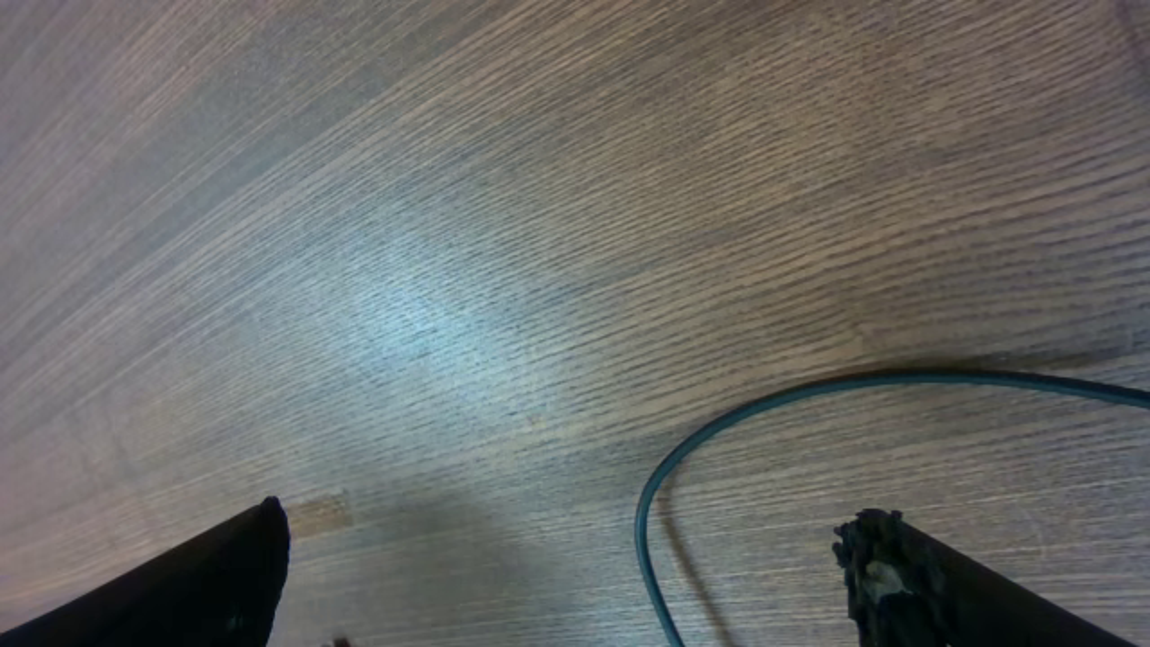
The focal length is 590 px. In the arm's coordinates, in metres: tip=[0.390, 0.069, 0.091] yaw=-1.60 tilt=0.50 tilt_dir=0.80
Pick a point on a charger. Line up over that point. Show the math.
Charger: pixel (708, 426)
Going straight down, the gripper lands at: (688, 400)
Offset right in the picture ~ 0.006 m
Offset up in the picture ~ -0.008 m
Picture right, in the arm's axes = (cos(yaw), sin(yaw)) = (cos(-1.60), sin(-1.60)) = (-0.029, -1.000)
Picture up, in the arm's axes = (-sin(yaw), cos(yaw)) = (1.000, -0.029)
Move = offset right * picture right + offset up * picture up = 0.006 * (-0.029, -1.000) + (-0.008) * (1.000, -0.029) = (-0.008, -0.006) m
New position = tip + move = (0.390, 0.069) + (-0.008, -0.006) = (0.382, 0.063) m
Distance to move = sqrt((-0.008)**2 + (-0.006)**2) = 0.010 m
Lined up already (within 0.02 m)? 0.010 < 0.02, so yes
